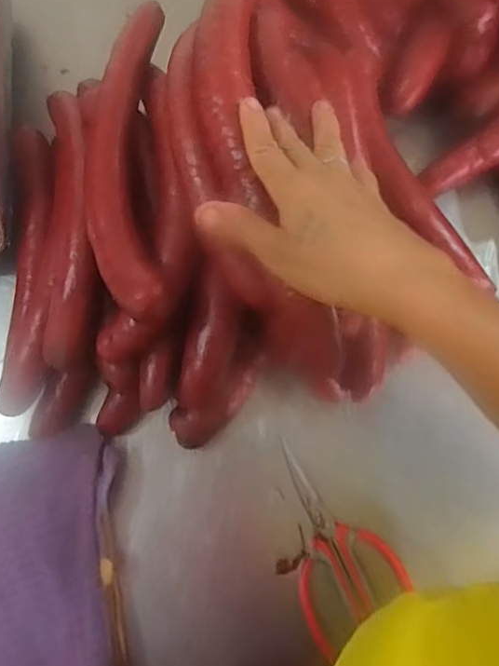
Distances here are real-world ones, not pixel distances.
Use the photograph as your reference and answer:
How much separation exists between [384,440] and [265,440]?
3.69 inches

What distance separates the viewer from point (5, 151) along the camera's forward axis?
46.2cm

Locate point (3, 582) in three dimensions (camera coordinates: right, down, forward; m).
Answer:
(-0.185, 0.175, 0.437)

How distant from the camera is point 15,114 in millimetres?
506

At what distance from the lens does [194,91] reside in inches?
14.01

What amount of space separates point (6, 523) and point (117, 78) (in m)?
0.357

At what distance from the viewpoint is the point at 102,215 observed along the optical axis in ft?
1.223

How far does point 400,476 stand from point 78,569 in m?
0.252

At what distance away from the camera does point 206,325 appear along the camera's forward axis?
1.289 feet

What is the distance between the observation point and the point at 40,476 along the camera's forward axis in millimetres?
446

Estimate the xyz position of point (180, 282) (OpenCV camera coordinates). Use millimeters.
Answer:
(-52, -40, 397)

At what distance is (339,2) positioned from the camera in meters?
0.507

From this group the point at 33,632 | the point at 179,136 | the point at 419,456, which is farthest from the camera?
the point at 419,456

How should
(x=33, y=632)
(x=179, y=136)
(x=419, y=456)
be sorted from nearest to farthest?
(x=179, y=136) < (x=33, y=632) < (x=419, y=456)

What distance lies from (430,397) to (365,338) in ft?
0.275

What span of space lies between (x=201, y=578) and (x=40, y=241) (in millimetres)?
297

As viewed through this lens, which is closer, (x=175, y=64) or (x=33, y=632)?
(x=175, y=64)

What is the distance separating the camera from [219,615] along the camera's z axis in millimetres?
458

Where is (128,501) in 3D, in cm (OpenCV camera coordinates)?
(-10.0, 12.6, 46.8)

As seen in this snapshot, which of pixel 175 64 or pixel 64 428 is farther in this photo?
pixel 64 428

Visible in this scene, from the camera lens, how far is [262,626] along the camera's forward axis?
17.95 inches

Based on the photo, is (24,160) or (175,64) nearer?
(175,64)

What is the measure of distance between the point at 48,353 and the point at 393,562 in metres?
0.295
